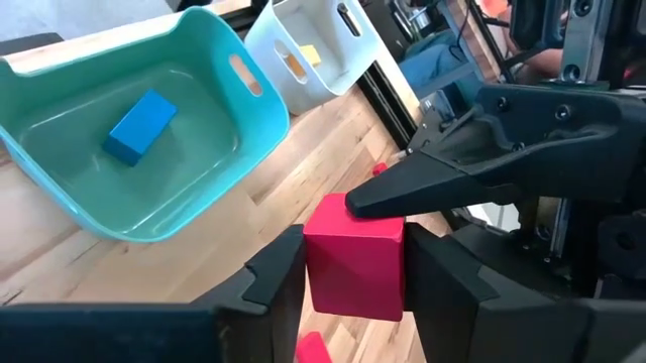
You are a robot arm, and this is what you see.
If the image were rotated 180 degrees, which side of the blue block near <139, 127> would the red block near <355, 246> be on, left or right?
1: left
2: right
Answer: 1: left
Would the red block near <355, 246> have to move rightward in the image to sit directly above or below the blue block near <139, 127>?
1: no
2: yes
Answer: 1: no
